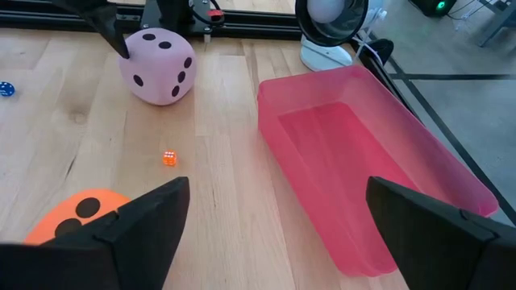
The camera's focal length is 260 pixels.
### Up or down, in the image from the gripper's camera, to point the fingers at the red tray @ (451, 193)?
down

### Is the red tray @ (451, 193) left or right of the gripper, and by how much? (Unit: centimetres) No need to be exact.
23 cm to the right

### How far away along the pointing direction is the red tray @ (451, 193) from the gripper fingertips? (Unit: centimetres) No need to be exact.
19 cm

